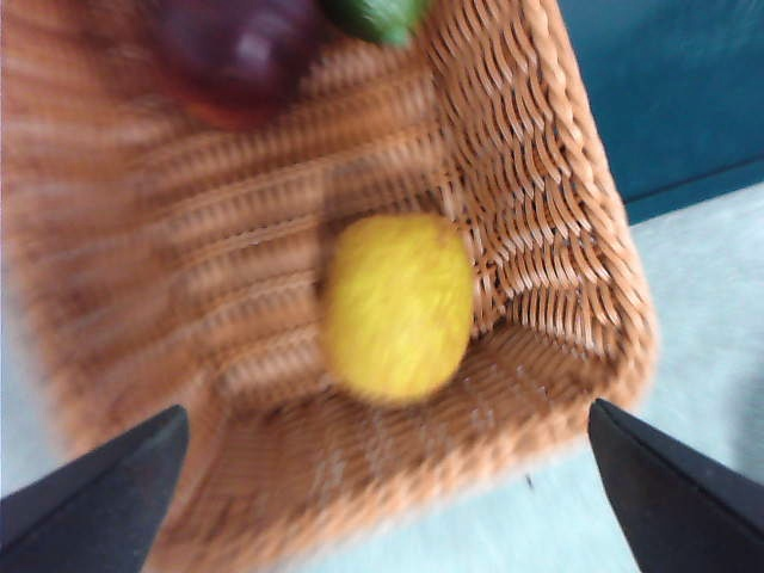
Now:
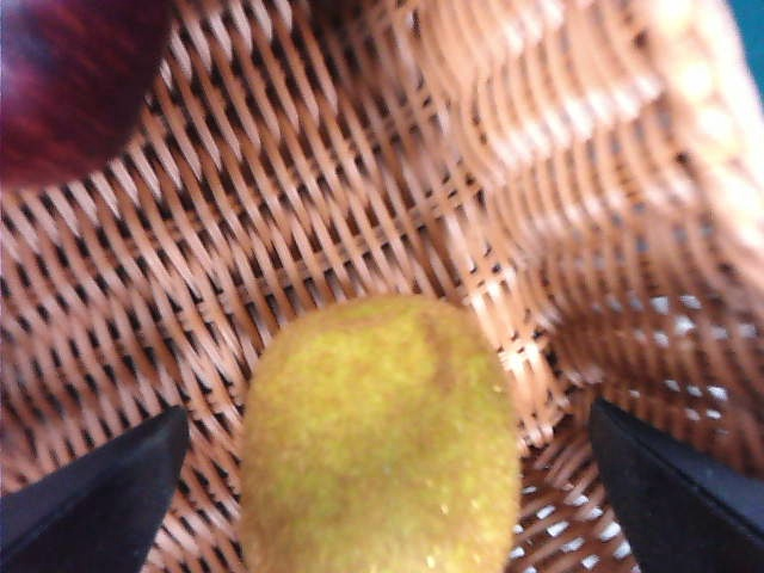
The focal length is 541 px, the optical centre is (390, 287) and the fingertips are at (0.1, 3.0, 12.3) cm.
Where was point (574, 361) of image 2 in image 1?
[511, 281]
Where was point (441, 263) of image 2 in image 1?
[436, 212]
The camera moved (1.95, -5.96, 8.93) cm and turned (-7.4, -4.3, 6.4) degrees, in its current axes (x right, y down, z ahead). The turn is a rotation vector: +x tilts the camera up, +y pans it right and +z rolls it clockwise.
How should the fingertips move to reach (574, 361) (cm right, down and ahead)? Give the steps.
Match in image 1: (511, 281)
Lens distortion: small
Corrected for the turn = (511, 281) rotated by (7.4, 4.3, -6.4) degrees = (551, 194)
Shift in y = 194 - 361 = -167 px
Pixels from centre = 194 - 287 = -93 px
Depth = (focal length * move down - pixels from centre * move ahead) / shift = (541 * (-5.96) - (-93) * 8.93) / (-167) = (-3224.36 - (-830.49)) / (-167) = -2393.87 / (-167) = 14.3 cm
Right of the camera = (x - centre x) * depth / focal length = (574 - 390) * 14.3 / 541 = 4.9 cm
Down from the camera = (y - centre y) * depth / focal length = (361 - 287) * 14.3 / 541 = 2.0 cm
From the fingertips = (right, down, depth) - fingertips = (4.9, 2.0, 14.3) - (0.1, 3.0, 12.3) = (4.8, -1.0, 2.0) cm
Between the fingers? no
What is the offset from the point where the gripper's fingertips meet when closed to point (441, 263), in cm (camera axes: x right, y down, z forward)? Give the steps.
Match in image 1: (436, 212)
Lens distortion: small
Corrected for the turn = (436, 212) rotated by (7.4, 4.3, -6.4) degrees = (466, 131)
Shift in y = 131 - 263 = -132 px
Pixels from centre = 131 - 287 = -156 px
Depth = (focal length * move down - pixels from centre * move ahead) / shift = (541 * (-5.96) - (-156) * 8.93) / (-132) = (-3224.36 - (-1393.08)) / (-132) = -1831.28 / (-132) = 13.9 cm
Right of the camera = (x - centre x) * depth / focal length = (441 - 390) * 13.9 / 541 = 1.3 cm
Down from the camera = (y - centre y) * depth / focal length = (263 - 287) * 13.9 / 541 = -0.6 cm
From the fingertips = (right, down, depth) - fingertips = (1.3, -0.6, 13.9) - (0.1, 3.0, 12.3) = (1.2, -3.6, 1.6) cm
Between the fingers? no
